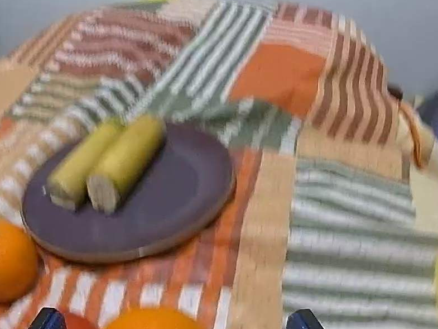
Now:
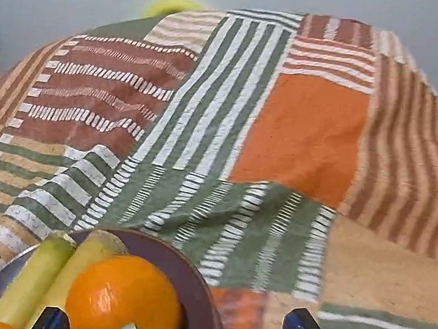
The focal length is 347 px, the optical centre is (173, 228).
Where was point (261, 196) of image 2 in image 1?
[250, 107]
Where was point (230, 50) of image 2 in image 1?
[222, 23]
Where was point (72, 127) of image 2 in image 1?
[104, 68]
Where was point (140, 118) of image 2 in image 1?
[157, 64]
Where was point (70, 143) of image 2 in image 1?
[104, 77]
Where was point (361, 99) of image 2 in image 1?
[321, 58]
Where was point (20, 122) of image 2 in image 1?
[58, 65]
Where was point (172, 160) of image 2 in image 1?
[184, 90]
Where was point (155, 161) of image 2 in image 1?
[171, 90]
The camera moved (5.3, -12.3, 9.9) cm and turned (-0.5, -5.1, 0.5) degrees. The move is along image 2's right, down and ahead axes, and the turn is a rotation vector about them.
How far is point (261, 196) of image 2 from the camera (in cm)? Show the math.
Same point in image 1: (250, 107)
Lens distortion: too large to triangulate
Estimated depth ≈ 27.5 cm
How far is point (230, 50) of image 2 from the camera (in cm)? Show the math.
Same point in image 1: (222, 23)
Lens distortion: too large to triangulate
Estimated depth ≈ 40.7 cm
